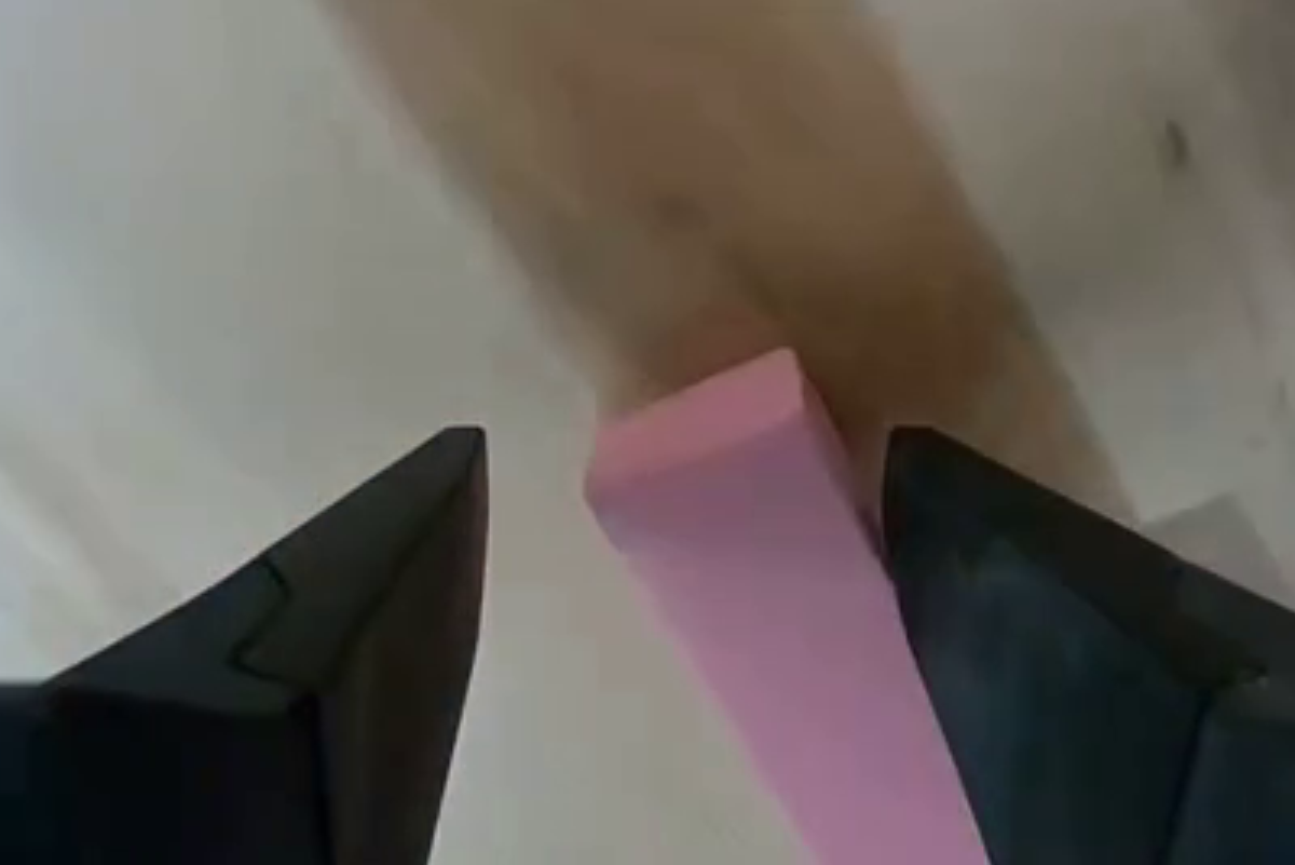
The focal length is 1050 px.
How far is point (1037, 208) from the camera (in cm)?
10.3
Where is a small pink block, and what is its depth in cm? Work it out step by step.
Pixel: (720, 503)
Opposite edges: (712, 689), (891, 599)
Apparent size = √((891 − 712)² + (689 − 599)²) = 200 px
Physical size ≈ 2.1 cm
Distance = focal length × physical size ÷ apparent size = 1050 × 2.1 ÷ 200 = 11.0 cm
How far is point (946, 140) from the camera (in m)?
0.101
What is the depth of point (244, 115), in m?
0.105
